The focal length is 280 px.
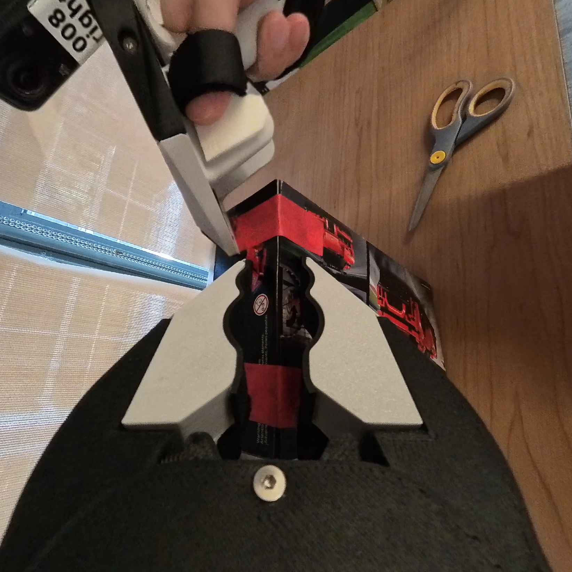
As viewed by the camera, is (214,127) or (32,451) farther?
(32,451)

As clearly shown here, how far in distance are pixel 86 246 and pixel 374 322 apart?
1.783ft

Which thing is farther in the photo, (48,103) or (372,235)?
(48,103)

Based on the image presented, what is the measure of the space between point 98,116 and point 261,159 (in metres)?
0.522

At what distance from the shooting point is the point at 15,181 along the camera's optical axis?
1.353 ft

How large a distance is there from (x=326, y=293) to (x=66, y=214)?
53.4 cm

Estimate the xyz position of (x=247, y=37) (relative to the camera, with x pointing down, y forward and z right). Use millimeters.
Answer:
(-135, 153, -21)

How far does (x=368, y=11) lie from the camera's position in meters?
0.624

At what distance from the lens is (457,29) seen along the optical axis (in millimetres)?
399

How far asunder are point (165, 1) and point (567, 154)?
0.375m

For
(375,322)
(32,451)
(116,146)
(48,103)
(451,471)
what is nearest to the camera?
(451,471)

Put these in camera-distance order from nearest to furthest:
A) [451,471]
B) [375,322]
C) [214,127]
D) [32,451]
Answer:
[451,471], [375,322], [214,127], [32,451]

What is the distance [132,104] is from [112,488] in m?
0.702

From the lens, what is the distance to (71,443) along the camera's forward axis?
0.059 metres

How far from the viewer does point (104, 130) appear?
514mm

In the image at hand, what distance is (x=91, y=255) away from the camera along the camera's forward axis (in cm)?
48.2

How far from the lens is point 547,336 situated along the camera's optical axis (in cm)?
26.8

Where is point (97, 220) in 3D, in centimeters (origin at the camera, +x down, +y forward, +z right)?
(-11.8, 49.4, -34.0)

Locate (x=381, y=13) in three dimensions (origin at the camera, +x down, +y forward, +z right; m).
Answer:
(-0.472, 0.496, 0.164)

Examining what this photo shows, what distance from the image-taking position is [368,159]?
0.444 meters

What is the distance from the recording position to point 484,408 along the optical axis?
0.929 feet

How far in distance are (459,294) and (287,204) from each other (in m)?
0.262
